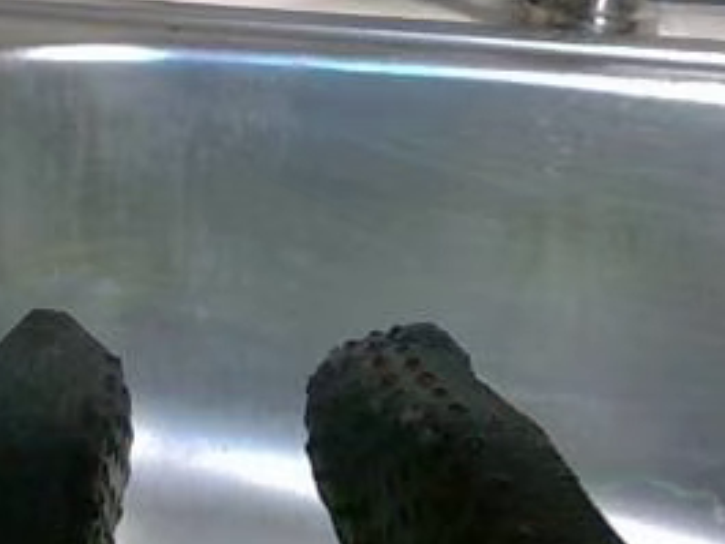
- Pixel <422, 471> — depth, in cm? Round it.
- Around 8 centimetres.
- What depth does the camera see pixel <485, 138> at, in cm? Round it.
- About 36 centimetres from the camera.
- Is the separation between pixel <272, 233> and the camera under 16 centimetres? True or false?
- false
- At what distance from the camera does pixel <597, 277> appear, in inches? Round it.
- It's roughly 14 inches from the lens.
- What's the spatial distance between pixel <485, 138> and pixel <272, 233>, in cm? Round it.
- Around 8 centimetres, point to point.
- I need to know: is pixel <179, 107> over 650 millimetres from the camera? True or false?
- false
